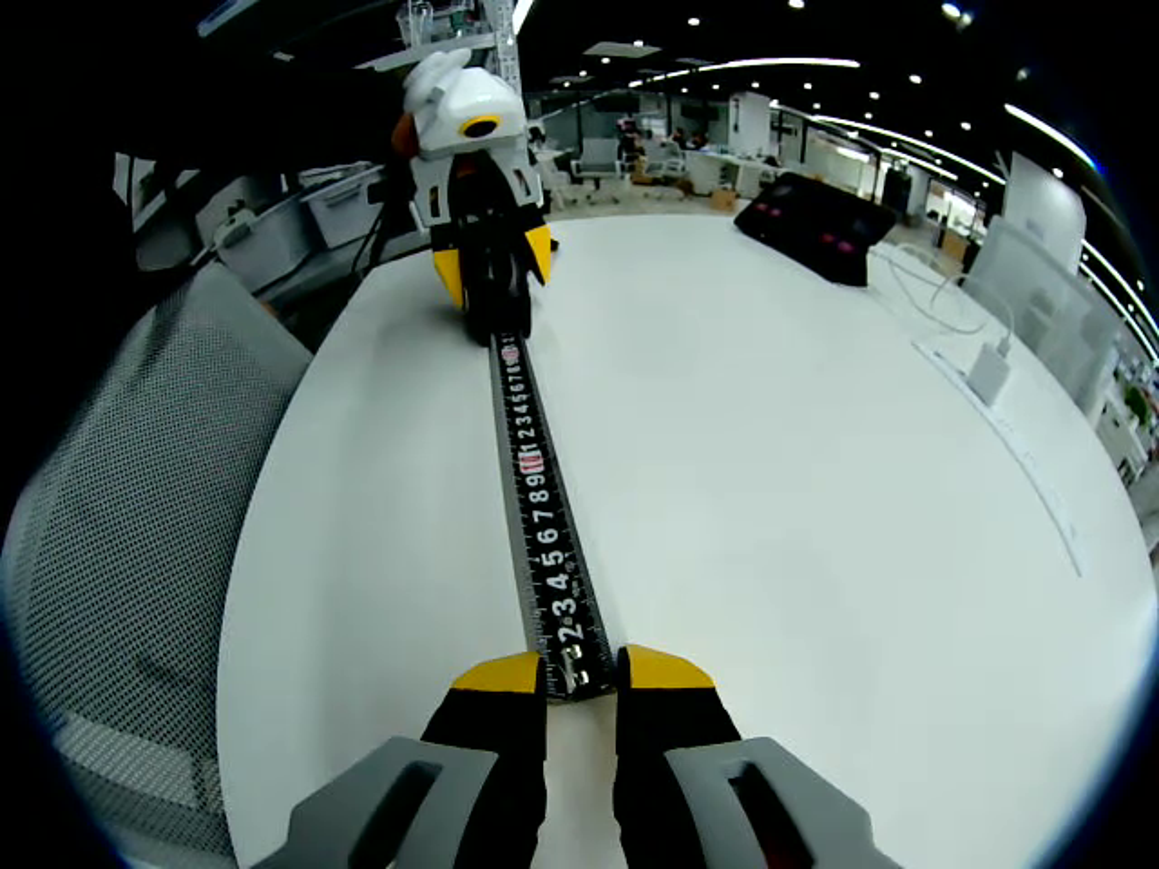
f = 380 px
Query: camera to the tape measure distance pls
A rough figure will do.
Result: 12 centimeters
